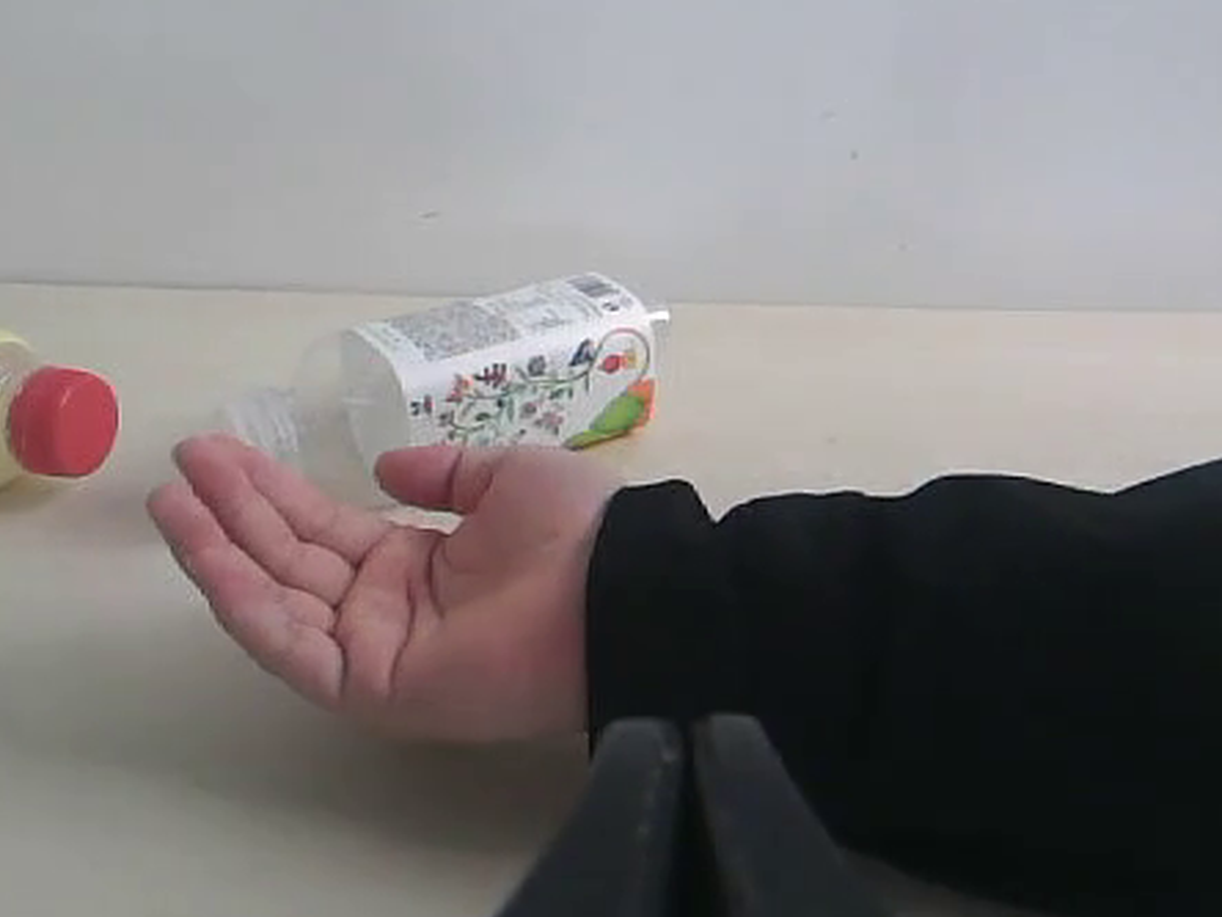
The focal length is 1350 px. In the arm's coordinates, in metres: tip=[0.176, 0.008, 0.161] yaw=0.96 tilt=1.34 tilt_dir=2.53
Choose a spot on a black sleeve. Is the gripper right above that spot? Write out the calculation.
Black sleeve: at (1085, 662)
Going straight down, the gripper lands: below the picture
Error right in the picture ≈ 0.092 m
Error up in the picture ≈ 0.132 m
Picture right, in the arm's axes = (cos(yaw), sin(yaw)) = (cos(0.96), sin(0.96)) = (0.574, 0.819)
Picture up, in the arm's axes = (-sin(yaw), cos(yaw)) = (-0.819, 0.574)
Move = error right * picture right + error up * picture up = 0.092 * (0.574, 0.819) + 0.132 * (-0.819, 0.574) = (-0.055, 0.151) m
New position = tip + move = (0.176, 0.008) + (-0.055, 0.151) = (0.121, 0.159) m
Distance to move = sqrt((-0.055)^2 + 0.151^2) = 0.161 m
Lined up (within 0.02 m)? 0.161 >= 0.02, so no
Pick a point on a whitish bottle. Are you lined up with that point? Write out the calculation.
Whitish bottle: at (480, 375)
Going straight down, the gripper lands: below the picture
Error right in the picture ≈ -0.062 m
Error up in the picture ≈ 0.340 m
Picture right, in the arm's axes = (cos(yaw), sin(yaw)) = (cos(0.96), sin(0.96)) = (0.574, 0.819)
Picture up, in the arm's axes = (-sin(yaw), cos(yaw)) = (-0.819, 0.574)
Move = error right * picture right + error up * picture up = -0.062 * (0.574, 0.819) + 0.340 * (-0.819, 0.574) = (-0.314, 0.144) m
New position = tip + move = (0.176, 0.008) + (-0.314, 0.144) = (-0.138, 0.152) m
Distance to move = sqrt((-0.314)^2 + 0.144^2) = 0.345 m
Lined up (within 0.02 m)? 0.345 >= 0.02, so no
